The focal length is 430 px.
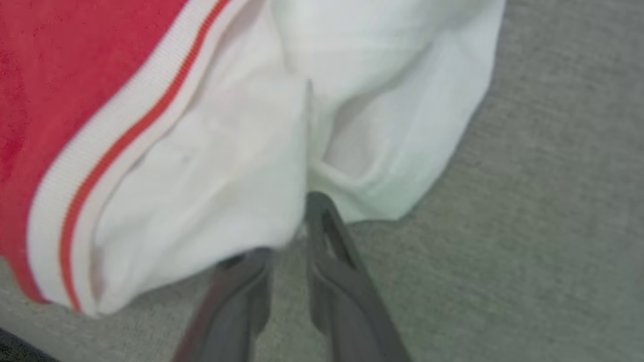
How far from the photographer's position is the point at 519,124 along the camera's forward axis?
121 mm

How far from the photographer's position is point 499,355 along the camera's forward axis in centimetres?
12.8

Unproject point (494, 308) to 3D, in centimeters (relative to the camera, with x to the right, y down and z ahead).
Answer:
(4.8, 3.6, 12.4)

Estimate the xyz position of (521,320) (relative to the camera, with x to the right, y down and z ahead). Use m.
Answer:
(0.056, 0.040, 0.126)

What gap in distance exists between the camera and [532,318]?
0.413ft

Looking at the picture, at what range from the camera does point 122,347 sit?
131 millimetres

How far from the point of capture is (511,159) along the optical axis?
11.9 cm

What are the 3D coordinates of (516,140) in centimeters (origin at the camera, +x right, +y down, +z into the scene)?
(5.2, -1.1, 12.0)

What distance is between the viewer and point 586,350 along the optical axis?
0.125m

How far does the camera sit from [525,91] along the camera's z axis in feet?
0.402

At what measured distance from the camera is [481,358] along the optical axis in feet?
0.420

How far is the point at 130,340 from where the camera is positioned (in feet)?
0.429
